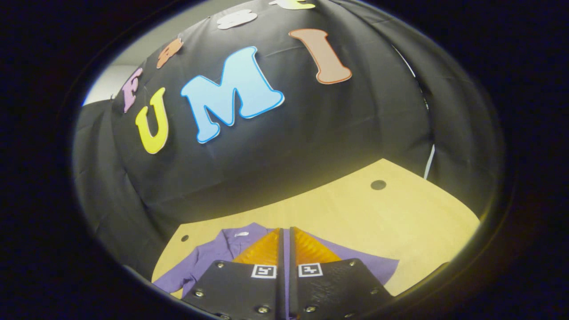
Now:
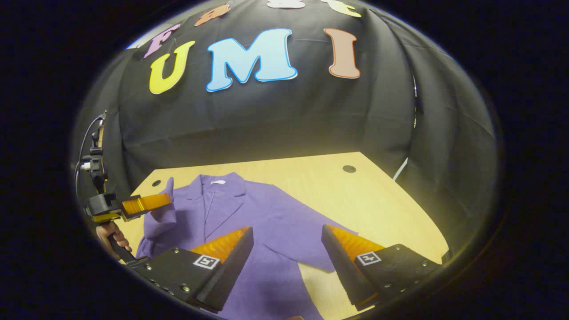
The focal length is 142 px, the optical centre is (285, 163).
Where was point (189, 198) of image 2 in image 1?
[217, 253]
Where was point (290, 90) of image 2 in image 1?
[284, 117]
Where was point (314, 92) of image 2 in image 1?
[311, 110]
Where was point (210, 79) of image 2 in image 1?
[197, 129]
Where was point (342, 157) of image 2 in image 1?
[366, 172]
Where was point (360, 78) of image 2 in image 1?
[354, 77]
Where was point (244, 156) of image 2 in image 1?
[264, 199]
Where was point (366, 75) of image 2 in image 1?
[358, 71]
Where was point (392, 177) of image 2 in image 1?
[423, 175]
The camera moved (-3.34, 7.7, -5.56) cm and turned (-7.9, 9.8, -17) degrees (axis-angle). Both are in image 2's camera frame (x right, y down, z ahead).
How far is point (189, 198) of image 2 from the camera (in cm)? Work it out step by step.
In image 1: (217, 253)
Lens distortion: too large to triangulate
Estimated depth ≈ 36.6 cm
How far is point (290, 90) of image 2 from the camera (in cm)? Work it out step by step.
In image 1: (284, 117)
Lens distortion: too large to triangulate
Estimated depth ≈ 45.9 cm
